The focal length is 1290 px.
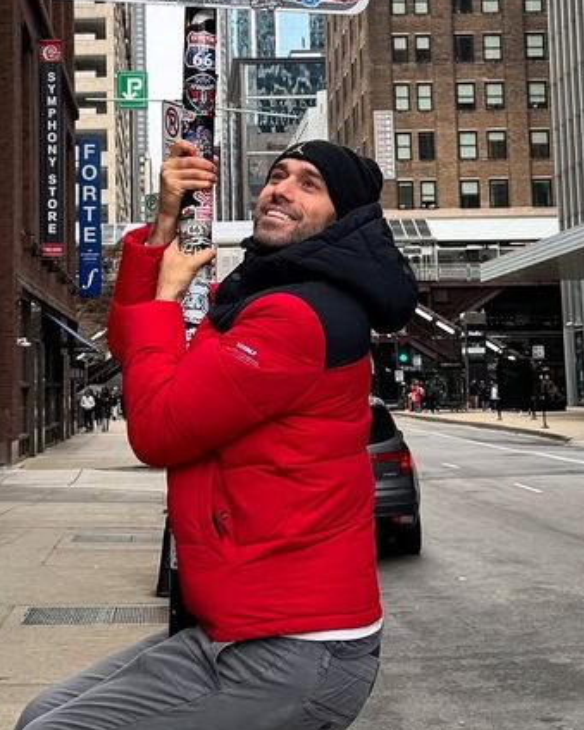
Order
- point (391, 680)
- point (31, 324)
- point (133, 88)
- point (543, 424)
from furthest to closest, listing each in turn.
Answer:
point (543, 424) > point (133, 88) > point (31, 324) > point (391, 680)

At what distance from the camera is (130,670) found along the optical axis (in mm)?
2315

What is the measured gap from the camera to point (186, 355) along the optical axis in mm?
2294

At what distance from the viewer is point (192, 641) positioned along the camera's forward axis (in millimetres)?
2304

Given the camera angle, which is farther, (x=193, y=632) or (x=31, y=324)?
(x=31, y=324)

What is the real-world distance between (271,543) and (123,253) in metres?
0.60

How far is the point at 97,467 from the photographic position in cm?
2942

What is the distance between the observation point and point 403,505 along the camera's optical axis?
43.8ft

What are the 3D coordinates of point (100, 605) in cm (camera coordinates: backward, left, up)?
(-1028, 155, -194)

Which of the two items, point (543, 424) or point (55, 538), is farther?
point (543, 424)

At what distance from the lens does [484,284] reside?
240 ft

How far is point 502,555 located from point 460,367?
6497 centimetres

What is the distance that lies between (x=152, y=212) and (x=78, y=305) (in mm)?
59338

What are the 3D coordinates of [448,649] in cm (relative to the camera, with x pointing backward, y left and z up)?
(-890, -108, -197)

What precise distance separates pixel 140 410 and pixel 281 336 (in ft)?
0.92

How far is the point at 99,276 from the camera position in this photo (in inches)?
1605

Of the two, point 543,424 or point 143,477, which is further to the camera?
point 543,424

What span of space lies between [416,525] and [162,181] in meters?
11.7

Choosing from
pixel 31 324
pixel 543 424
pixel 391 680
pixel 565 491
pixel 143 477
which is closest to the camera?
pixel 391 680

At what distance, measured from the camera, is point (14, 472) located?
26.9m

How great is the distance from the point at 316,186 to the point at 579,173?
211ft

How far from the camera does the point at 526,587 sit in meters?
11.6

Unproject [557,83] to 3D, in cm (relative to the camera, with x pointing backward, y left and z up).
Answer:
(-6670, -1349, 1434)
